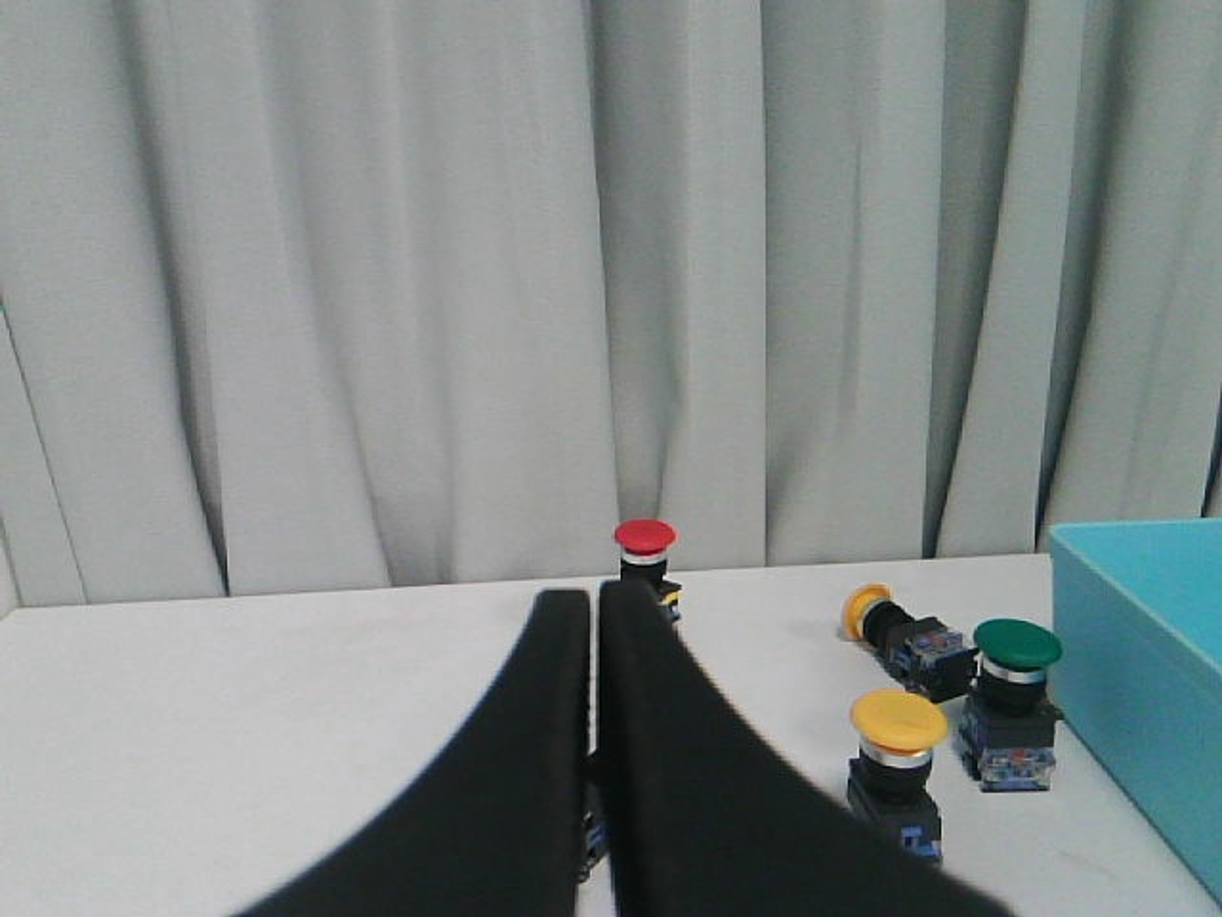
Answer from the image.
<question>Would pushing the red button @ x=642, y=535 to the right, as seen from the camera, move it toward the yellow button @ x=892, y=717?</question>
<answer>yes</answer>
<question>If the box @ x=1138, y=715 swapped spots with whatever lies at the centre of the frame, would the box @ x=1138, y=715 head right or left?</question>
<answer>left</answer>
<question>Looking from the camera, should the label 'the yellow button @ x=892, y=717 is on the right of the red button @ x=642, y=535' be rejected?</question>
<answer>no</answer>
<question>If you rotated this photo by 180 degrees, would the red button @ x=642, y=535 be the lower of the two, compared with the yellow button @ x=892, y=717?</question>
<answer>yes</answer>
